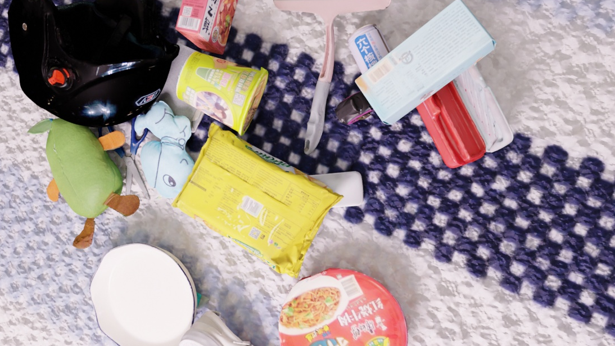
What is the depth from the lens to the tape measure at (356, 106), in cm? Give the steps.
Edges: (337, 118), (367, 101)
Real span across the line of sight ≈ 5.4 cm
Apparent span = sqrt((367 - 337)^2 + (118 - 101)^2) = 34 px
Focal length ≈ 520 px
Depth = focal length * real span / apparent span = 520 * 5.4 / 34 = 82.6 cm
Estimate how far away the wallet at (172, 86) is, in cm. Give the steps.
Edges: (180, 45), (194, 132)
Real span across the line of sight ≈ 15.3 cm
Apparent span = sqrt((194 - 180)^2 + (132 - 45)^2) = 88 px
Depth = focal length * real span / apparent span = 520 * 15.3 / 88 = 90.4 cm
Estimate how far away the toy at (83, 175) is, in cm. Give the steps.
Edges: (48, 118), (87, 247)
Real span across the line of sight ≈ 24.0 cm
Apparent span = sqrt((87 - 48)^2 + (247 - 118)^2) = 135 px
Depth = focal length * real span / apparent span = 520 * 24.0 / 135 = 92.4 cm
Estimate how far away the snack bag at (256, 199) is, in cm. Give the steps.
Edges: (193, 167), (315, 235)
Real span across the line of sight ≈ 22.1 cm
Apparent span = sqrt((315 - 193)^2 + (235 - 167)^2) = 140 px
Depth = focal length * real span / apparent span = 520 * 22.1 / 140 = 82.1 cm
